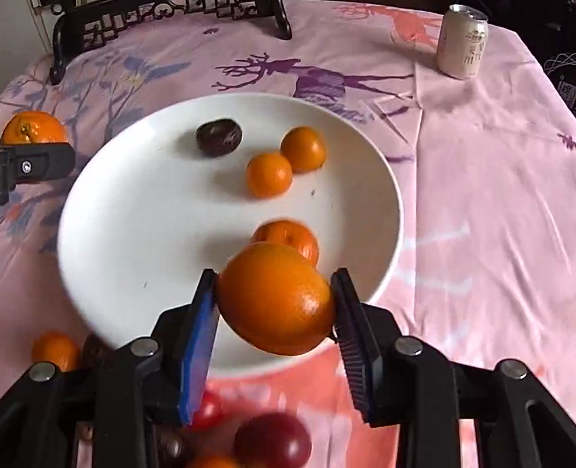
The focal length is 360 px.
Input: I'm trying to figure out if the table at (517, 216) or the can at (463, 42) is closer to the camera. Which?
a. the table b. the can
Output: a. the table
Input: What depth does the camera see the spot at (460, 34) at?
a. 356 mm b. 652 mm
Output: a. 356 mm
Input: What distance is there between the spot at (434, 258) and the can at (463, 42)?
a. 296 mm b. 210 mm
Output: a. 296 mm
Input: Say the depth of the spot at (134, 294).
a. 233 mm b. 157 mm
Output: a. 233 mm
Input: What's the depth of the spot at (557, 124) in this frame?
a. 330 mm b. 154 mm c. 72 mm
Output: a. 330 mm
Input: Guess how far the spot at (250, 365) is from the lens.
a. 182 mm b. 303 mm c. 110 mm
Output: a. 182 mm
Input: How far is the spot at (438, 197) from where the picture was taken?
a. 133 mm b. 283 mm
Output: b. 283 mm
